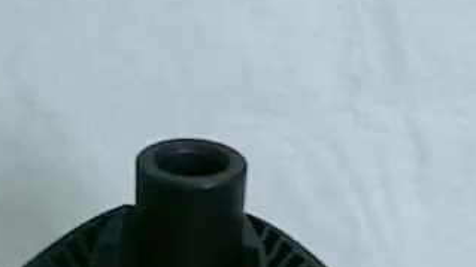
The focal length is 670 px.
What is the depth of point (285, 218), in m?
0.20
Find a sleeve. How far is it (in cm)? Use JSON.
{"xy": [190, 182], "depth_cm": 11.9}
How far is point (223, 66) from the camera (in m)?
0.21
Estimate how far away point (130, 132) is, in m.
0.20
